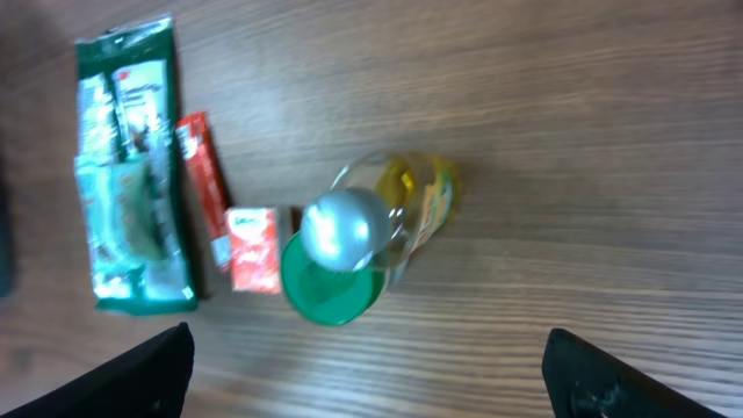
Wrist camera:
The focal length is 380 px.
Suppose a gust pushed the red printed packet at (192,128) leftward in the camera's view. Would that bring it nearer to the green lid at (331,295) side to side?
no
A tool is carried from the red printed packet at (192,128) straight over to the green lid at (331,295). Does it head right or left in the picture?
right
